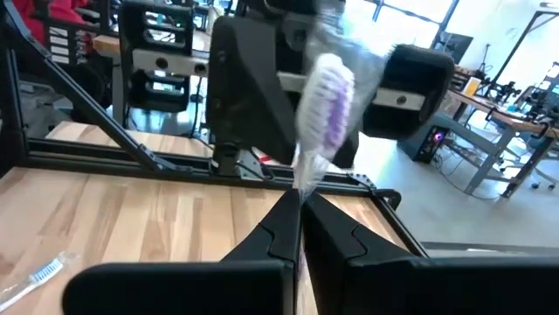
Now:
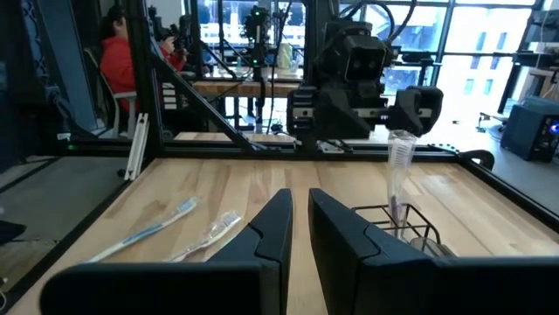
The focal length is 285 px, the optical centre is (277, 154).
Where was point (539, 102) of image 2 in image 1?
hidden
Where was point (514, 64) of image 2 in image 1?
hidden
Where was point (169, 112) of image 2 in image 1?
[58, 67]
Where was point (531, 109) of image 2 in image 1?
hidden
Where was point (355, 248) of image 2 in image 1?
on the gripper
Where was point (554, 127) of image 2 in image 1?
[437, 136]
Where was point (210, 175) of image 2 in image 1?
[94, 202]
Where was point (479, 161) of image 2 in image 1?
[388, 199]
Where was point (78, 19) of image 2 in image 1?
out of view
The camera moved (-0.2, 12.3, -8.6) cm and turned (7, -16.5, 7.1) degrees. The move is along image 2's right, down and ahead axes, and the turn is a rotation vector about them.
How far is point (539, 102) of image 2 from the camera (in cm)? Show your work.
Match in image 1: hidden, so can't triangulate
Depth by eye ≈ 277.7 cm
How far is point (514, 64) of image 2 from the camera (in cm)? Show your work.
Match in image 1: hidden, so can't triangulate
Depth by eye ≈ 343.3 cm
